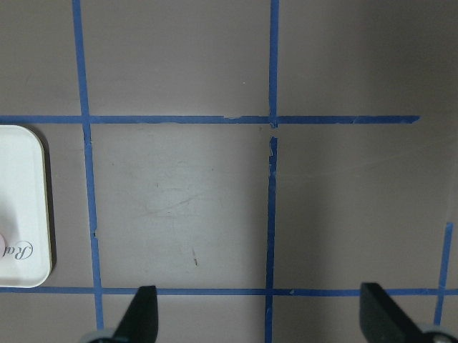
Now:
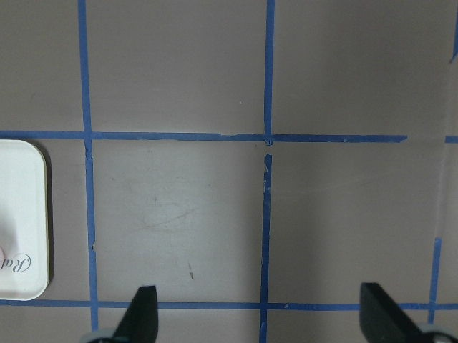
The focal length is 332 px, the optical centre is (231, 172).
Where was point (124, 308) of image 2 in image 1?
[128, 294]
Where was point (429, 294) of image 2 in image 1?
[439, 279]
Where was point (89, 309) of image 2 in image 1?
[93, 295]
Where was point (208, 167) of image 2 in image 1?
[211, 151]
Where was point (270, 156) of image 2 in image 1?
[275, 139]
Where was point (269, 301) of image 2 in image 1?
[274, 287]
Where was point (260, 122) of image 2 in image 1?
[264, 103]
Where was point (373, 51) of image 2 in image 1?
[385, 26]
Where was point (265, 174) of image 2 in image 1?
[270, 157]
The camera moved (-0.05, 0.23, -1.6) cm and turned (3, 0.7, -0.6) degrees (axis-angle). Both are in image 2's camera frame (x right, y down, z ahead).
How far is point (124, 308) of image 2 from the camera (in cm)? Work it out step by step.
In image 1: (128, 294)
Lens distortion: small
With the camera's turn undone = (128, 294) rotated by (-3, -0.7, 0.6) degrees = (120, 314)
Parallax in y = 314 - 308 = 6 px, too small to triangulate
Depth ≈ 47.6 cm
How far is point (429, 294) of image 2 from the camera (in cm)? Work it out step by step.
In image 1: (439, 279)
Lens distortion: small
With the camera's turn undone = (439, 279) rotated by (-3, -0.7, 0.6) degrees = (436, 300)
Parallax in x = 436 - 429 = 7 px, too small to triangulate
Depth ≈ 47.3 cm
